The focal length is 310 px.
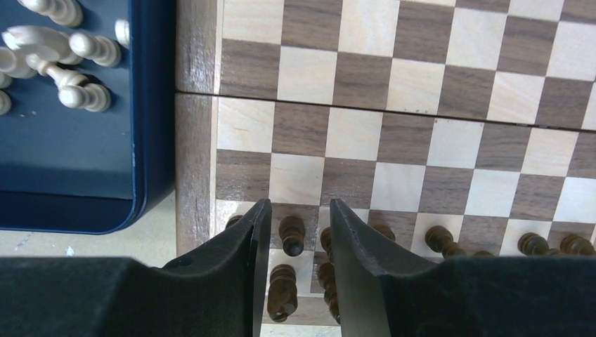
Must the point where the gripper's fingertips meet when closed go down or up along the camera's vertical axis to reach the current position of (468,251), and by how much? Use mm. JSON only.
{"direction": "down", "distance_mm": 36}

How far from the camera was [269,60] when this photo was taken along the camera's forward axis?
16.3cm

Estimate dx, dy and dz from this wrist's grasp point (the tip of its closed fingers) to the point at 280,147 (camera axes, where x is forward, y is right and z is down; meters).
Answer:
(0.024, -0.012, -0.030)

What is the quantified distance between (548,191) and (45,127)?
1.038 ft

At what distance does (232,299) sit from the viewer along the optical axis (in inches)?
2.67

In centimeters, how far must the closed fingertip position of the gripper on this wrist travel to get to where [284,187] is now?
3.2

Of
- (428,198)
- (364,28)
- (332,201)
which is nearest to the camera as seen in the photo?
(332,201)

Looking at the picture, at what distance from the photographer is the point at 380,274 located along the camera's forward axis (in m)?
0.054

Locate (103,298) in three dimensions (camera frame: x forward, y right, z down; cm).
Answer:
(3.1, -2.1, 1.3)

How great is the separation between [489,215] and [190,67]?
19.9 cm

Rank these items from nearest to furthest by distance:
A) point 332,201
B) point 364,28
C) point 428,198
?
point 332,201 < point 364,28 < point 428,198

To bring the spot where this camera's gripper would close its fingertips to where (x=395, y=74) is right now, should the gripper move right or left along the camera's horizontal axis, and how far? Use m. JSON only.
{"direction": "right", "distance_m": 0.052}

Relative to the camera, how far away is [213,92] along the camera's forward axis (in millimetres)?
164

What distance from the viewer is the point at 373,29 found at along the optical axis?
0.163m

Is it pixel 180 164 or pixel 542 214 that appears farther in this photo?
pixel 542 214

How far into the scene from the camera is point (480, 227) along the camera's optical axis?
0.194 metres

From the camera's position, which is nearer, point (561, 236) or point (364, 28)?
point (364, 28)

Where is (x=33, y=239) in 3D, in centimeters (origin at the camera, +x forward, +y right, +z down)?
(20.3, -18.2, 4.5)

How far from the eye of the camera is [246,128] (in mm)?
170

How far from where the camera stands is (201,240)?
0.184 m

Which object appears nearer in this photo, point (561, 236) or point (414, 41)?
point (414, 41)

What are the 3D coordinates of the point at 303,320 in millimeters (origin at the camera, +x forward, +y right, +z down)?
(203, 0, 98)

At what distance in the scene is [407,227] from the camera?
19.0cm

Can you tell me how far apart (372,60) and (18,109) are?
0.694 feet

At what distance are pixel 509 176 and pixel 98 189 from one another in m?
0.259

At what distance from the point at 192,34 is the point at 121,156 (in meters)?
0.091

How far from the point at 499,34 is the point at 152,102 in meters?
0.187
